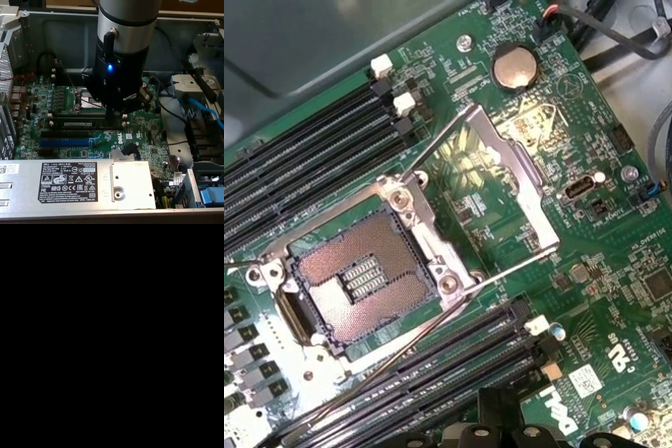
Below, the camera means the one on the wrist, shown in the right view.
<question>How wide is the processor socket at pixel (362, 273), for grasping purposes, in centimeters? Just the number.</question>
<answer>6</answer>
